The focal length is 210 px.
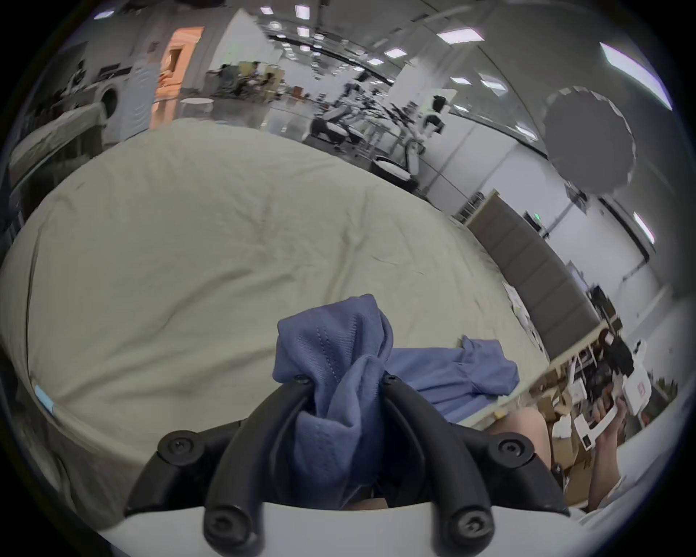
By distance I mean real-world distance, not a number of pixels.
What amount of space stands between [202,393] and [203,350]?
0.157 ft

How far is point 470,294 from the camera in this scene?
0.59 meters

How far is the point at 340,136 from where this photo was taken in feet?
10.48

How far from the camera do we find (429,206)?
1.14m

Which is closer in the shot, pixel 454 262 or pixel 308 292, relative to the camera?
pixel 308 292

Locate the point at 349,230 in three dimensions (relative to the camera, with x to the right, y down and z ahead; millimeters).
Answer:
(3, -117, 481)

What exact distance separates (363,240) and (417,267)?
6.39 inches

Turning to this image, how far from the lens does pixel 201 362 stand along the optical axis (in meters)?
0.17

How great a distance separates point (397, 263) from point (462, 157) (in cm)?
350.2

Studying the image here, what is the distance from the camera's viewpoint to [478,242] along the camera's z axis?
1.23m

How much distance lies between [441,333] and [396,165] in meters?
2.82

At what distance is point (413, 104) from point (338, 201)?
6.12 metres

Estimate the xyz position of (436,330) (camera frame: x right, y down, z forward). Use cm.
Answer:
(18.1, 10.3, 38.8)

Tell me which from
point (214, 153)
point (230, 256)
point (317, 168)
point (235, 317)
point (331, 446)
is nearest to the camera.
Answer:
point (331, 446)

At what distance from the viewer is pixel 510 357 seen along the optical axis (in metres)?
0.48

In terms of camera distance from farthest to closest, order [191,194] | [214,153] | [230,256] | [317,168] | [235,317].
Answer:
[317,168] → [214,153] → [191,194] → [230,256] → [235,317]

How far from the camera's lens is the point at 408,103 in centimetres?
416.5

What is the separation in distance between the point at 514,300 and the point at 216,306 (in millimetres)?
1177

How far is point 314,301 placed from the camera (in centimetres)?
29.6

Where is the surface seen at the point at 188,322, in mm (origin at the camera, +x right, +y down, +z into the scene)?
(-185, 50, 189)

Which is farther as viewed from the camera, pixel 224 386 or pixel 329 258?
pixel 329 258

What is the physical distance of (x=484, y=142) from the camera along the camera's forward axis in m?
2.29

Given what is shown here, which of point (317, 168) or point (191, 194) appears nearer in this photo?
point (191, 194)
